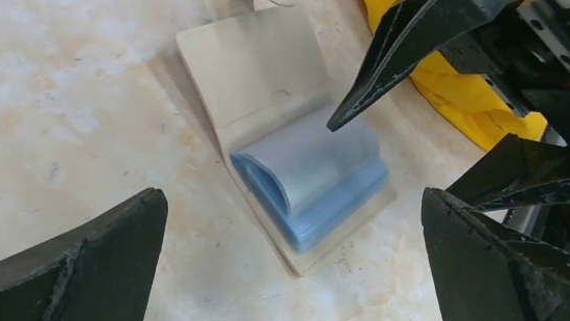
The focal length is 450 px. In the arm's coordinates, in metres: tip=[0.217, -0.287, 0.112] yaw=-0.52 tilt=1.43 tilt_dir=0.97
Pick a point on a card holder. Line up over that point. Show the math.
Card holder: pixel (260, 79)
Where the gripper would land: (191, 270)
Error right in the image: about 0.026 m
Error up in the image: about 0.122 m
Image right, in the arm's axes = (cos(yaw), sin(yaw)) = (cos(-0.52), sin(-0.52)) = (0.868, -0.497)
Image up, in the arm's axes = (-sin(yaw), cos(yaw)) = (0.497, 0.868)
Move = error right * image right + error up * image up = 0.026 * (0.868, -0.497) + 0.122 * (0.497, 0.868) = (0.083, 0.093) m
Target = tip + move = (0.217, -0.287) + (0.083, 0.093) = (0.300, -0.194) m
Length of the move = sqrt(0.083^2 + 0.093^2) = 0.125 m
Lined up already (within 0.02 m)? 0.125 >= 0.02, so no
